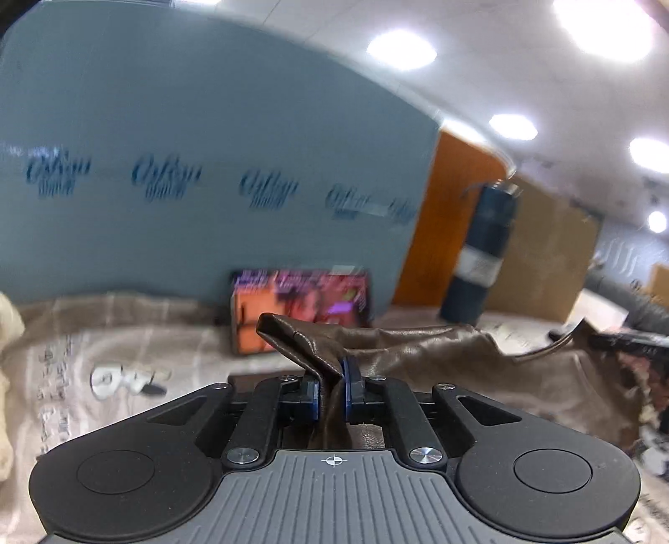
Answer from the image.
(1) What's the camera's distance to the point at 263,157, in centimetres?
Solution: 22.9 cm.
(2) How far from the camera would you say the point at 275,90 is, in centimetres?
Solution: 20.9 cm.
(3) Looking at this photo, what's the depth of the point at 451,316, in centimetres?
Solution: 43.9 cm.
